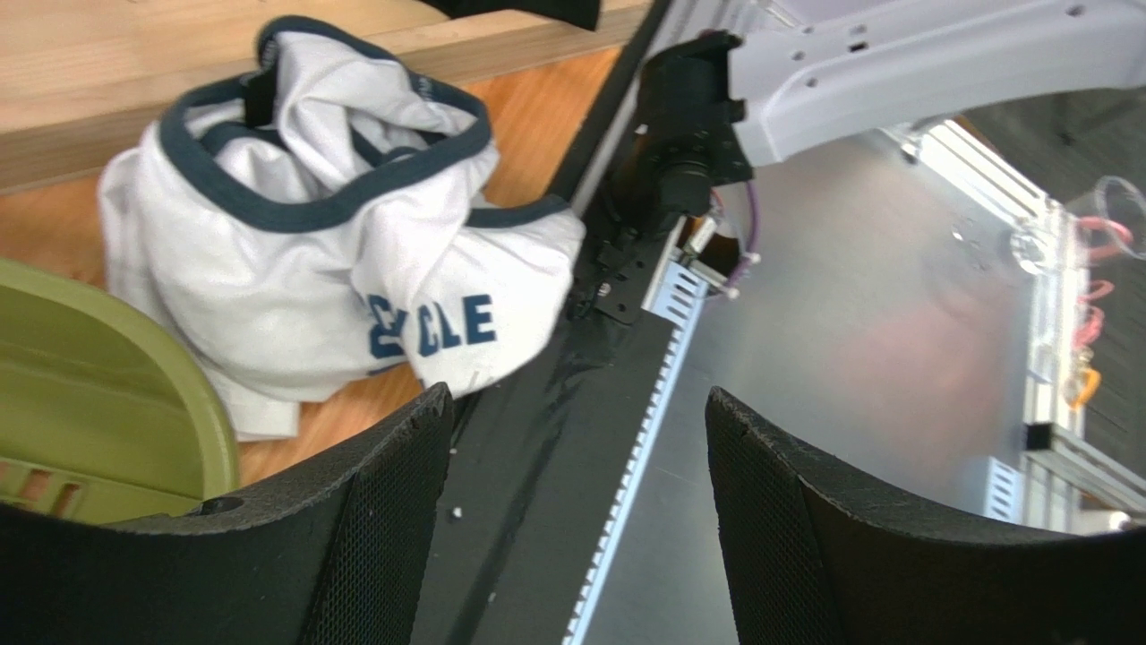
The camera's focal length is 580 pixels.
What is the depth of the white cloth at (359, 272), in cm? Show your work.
Actual span ~ 20.8 cm
Endpoints: (203, 88), (463, 394)
Apparent span = sqrt((463 - 203)**2 + (394 - 88)**2) = 402 px
Depth = focal length * actual span / apparent span = 580 * 20.8 / 402 = 30.0 cm
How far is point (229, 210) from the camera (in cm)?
27.4
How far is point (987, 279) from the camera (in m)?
0.623
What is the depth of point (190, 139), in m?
0.268
